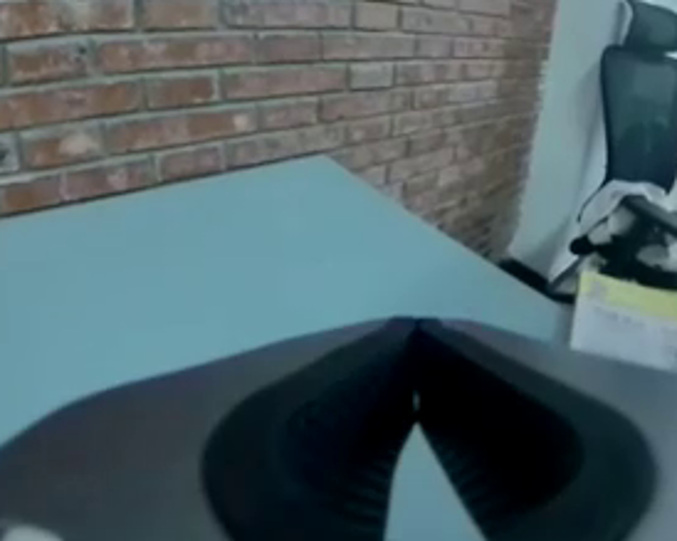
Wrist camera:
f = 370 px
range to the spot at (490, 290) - 40.4 centimetres
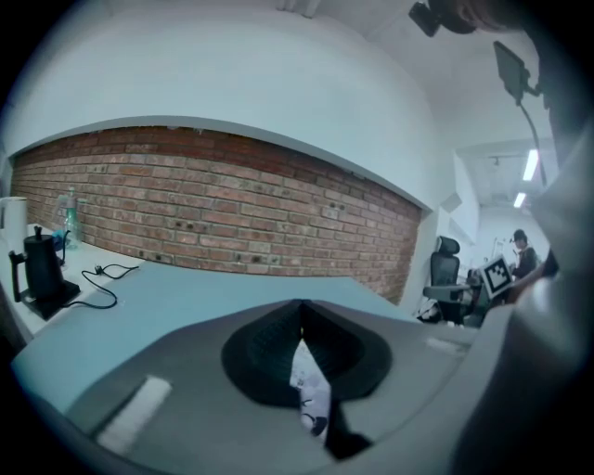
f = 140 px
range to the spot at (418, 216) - 113.8 centimetres
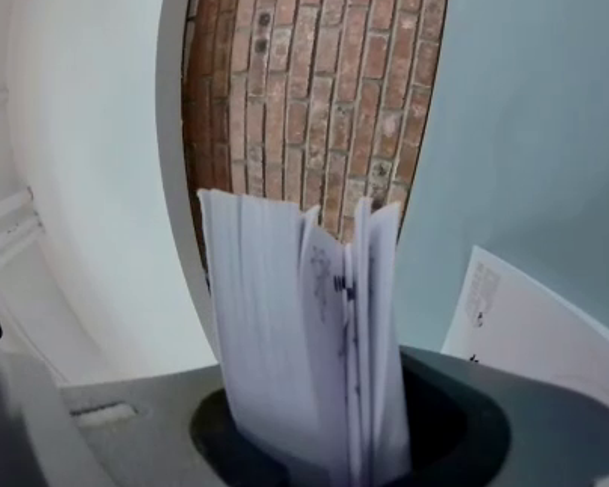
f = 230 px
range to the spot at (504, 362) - 10.3 centimetres
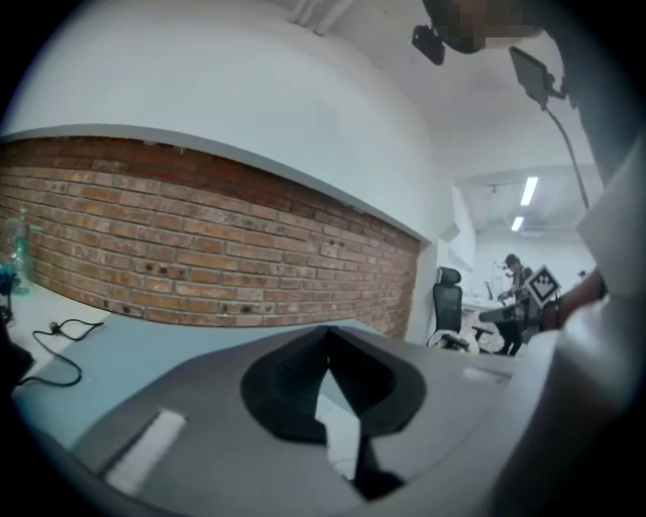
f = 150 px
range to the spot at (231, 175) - 50.9 centimetres
